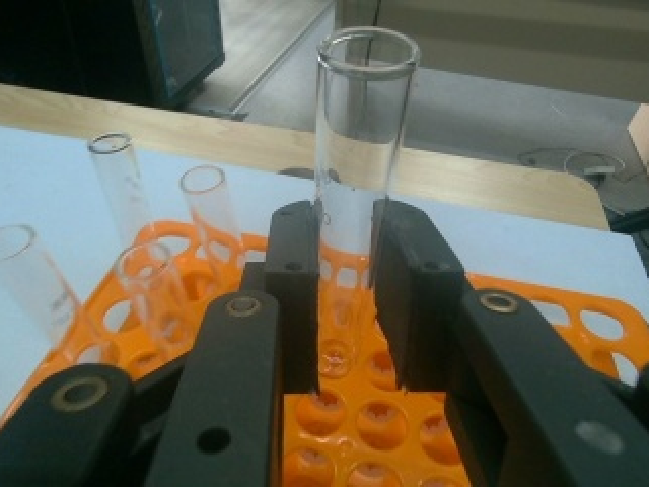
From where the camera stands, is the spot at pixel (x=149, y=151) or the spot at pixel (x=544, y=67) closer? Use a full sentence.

Depth-wise, of the spot at pixel (x=149, y=151) and the spot at pixel (x=544, y=67), the nearer is the spot at pixel (x=149, y=151).

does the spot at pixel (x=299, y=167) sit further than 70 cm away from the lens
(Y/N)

N.

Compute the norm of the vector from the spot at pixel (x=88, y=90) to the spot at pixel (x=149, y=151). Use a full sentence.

The estimated distance from the spot at pixel (x=149, y=151) to the spot at pixel (x=88, y=90) is 125 cm.

